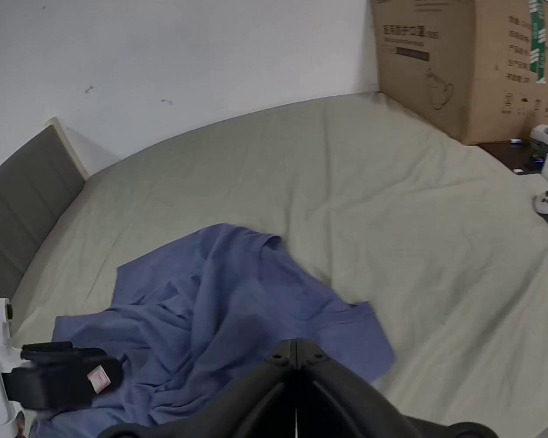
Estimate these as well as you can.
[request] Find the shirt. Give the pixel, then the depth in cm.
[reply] <228, 302>, 29.6 cm
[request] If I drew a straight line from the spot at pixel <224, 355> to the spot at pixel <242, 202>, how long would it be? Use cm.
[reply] 31.8 cm
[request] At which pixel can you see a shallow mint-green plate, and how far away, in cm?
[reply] I can't find the shallow mint-green plate in this picture.
